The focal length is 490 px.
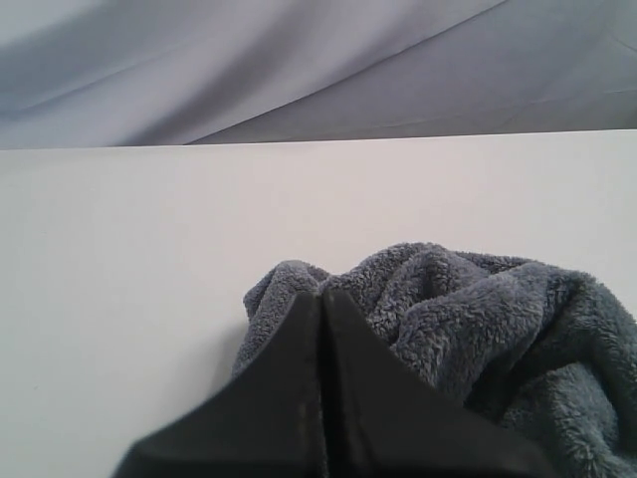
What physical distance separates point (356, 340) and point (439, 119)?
1.097 metres

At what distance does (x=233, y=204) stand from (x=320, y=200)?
0.099 meters

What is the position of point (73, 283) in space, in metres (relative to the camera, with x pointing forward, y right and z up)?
(0.449, -0.221, -0.060)

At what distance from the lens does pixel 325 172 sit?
2.003 feet

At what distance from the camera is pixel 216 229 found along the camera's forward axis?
0.511 meters

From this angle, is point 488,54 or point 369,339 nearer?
point 369,339

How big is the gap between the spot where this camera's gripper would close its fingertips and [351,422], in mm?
57

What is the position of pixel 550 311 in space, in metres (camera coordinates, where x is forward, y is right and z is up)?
(0.259, 0.123, -0.049)

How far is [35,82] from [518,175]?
0.994 m

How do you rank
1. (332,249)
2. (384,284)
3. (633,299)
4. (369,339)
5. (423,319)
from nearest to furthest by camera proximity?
(369,339) < (423,319) < (384,284) < (633,299) < (332,249)

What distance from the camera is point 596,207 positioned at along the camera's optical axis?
0.507 m

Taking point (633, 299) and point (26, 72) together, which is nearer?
point (633, 299)

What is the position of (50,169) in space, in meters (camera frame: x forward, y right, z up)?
(0.654, -0.352, 0.062)

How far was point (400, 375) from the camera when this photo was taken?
0.254 ft

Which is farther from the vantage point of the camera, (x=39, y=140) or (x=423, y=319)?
(x=39, y=140)

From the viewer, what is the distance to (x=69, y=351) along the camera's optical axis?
14.91 inches

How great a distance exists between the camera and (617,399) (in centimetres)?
21.1

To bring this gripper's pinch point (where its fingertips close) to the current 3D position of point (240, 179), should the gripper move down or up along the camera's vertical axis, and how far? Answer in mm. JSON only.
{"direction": "up", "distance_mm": 78}

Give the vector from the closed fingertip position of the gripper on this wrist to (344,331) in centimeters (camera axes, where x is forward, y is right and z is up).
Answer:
(-2.6, 0.4, 1.0)

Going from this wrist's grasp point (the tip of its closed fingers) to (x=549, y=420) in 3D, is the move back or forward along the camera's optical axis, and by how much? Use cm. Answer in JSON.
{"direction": "forward", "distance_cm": 8.3}

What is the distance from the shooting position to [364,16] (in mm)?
1017

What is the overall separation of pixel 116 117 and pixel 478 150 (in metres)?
0.814

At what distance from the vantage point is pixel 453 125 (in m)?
1.130

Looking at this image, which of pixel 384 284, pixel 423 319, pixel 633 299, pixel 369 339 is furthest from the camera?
pixel 633 299

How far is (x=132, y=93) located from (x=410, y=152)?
0.705 m

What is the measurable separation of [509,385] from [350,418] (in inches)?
8.39

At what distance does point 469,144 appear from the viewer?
661mm
